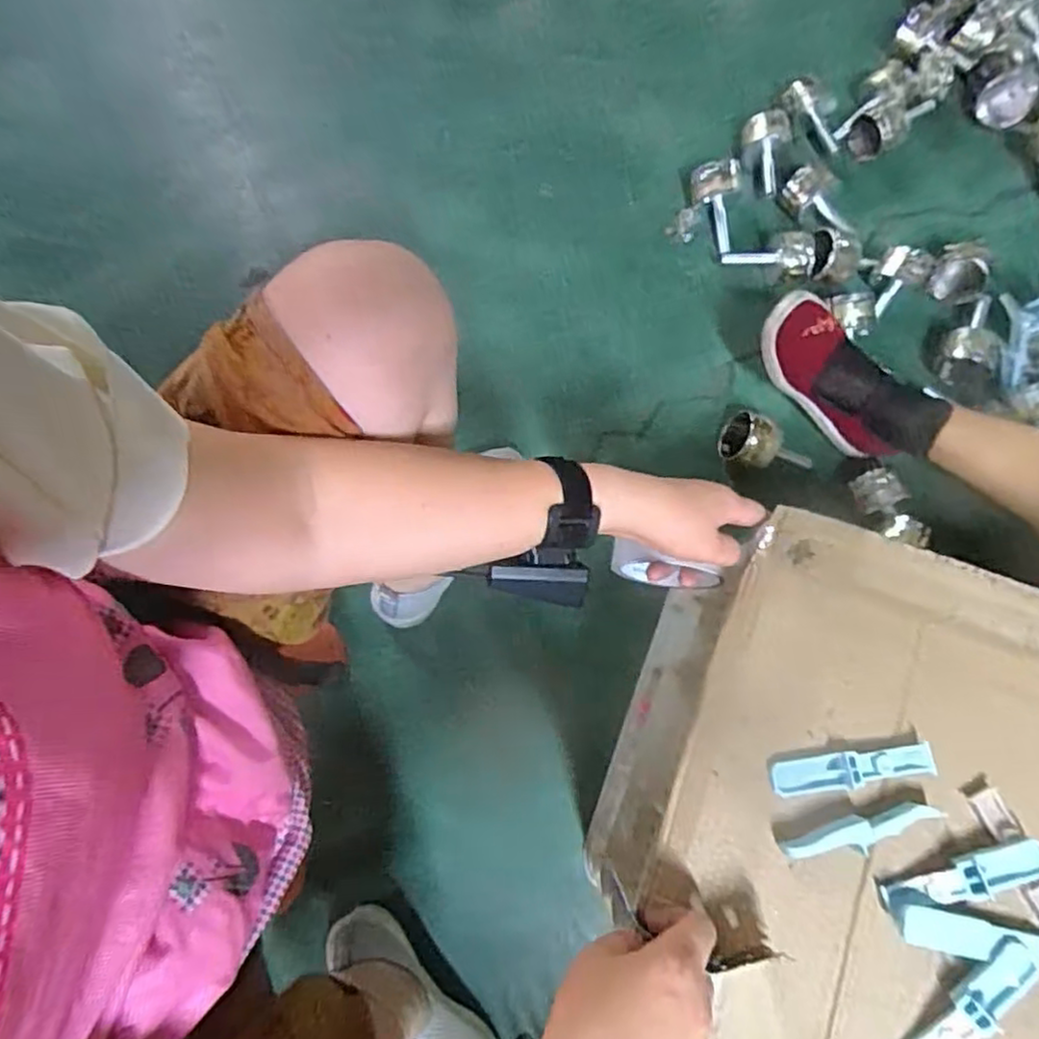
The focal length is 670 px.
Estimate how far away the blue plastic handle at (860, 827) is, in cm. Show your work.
Endpoints: (781, 852), (943, 813)
Real span ≈ 10.0 cm
Span in pixels = √((943 - 781)² + (852 - 813)²) = 167 px
Depth = focal length · real span / span in pixels = 670 · 10.0 / 167 = 40.1 cm
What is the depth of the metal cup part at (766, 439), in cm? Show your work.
Endpoints: (717, 440), (813, 464)
Real span ≈ 11.0 cm
Span in pixels = √((813 - 717)² + (464 - 440)²) = 99 px
Depth = focal length · real span / span in pixels = 670 · 11.0 / 99 = 74.4 cm
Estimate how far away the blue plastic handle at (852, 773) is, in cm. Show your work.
Endpoints: (768, 780), (934, 761)
Real span ≈ 10.4 cm
Span in pixels = √((934 - 768)² + (780 - 761)²) = 167 px
Depth = focal length · real span / span in pixels = 670 · 10.4 / 167 = 41.7 cm
